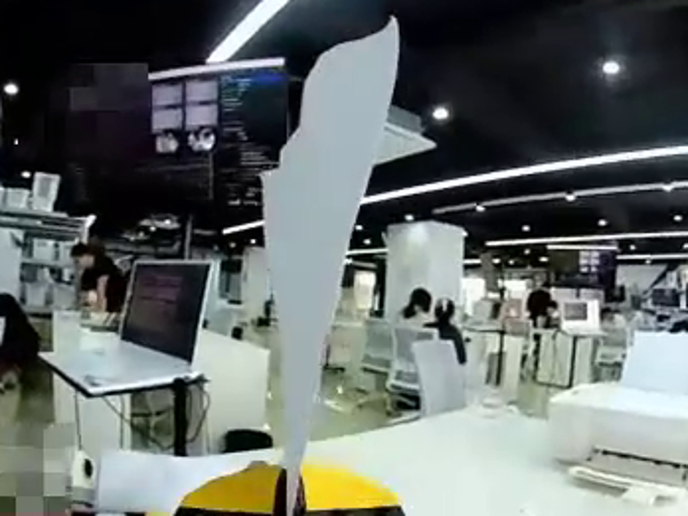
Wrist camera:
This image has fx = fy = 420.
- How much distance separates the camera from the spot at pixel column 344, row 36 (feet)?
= 8.6
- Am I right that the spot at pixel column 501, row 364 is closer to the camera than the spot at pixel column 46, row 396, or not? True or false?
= false
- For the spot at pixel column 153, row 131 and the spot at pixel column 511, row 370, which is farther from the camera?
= spot at pixel column 511, row 370
